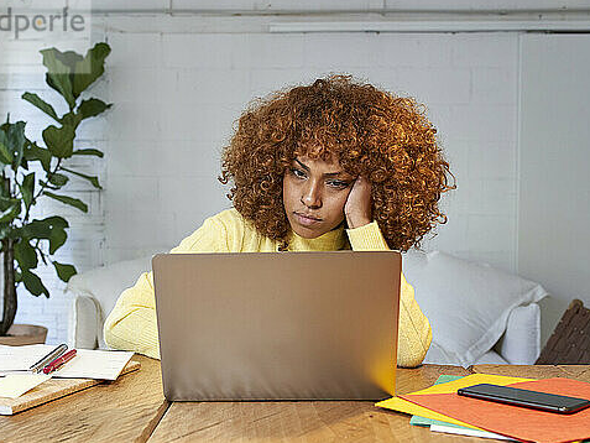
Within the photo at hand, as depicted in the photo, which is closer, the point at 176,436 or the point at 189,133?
the point at 176,436

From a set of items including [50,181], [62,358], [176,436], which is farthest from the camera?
[50,181]

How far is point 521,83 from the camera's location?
4.08 m

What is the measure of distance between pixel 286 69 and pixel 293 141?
7.26ft

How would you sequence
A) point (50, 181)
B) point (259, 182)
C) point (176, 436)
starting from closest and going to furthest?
point (176, 436) → point (259, 182) → point (50, 181)

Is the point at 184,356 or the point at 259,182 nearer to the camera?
the point at 184,356

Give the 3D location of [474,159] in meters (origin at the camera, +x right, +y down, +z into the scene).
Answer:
(0.89, -0.31, 4.09)

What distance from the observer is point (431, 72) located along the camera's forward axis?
408 centimetres

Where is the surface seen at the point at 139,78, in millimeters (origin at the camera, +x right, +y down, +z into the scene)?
(-783, -718, 4116)

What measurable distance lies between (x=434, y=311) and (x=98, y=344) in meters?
1.44

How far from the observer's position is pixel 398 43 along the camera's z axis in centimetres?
409

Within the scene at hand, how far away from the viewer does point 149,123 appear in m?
4.11

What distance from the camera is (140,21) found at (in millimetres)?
4111

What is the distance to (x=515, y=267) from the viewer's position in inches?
162

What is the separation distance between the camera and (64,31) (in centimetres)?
415

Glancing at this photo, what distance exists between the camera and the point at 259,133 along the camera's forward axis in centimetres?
201

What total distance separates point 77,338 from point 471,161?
81.5 inches

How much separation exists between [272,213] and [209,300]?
768 millimetres

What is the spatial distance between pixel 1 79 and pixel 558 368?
3.34 m

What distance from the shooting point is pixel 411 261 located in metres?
3.74

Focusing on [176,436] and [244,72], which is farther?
[244,72]

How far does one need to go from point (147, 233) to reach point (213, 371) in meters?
2.87

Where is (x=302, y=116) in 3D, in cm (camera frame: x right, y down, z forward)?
(2, -25, 197)
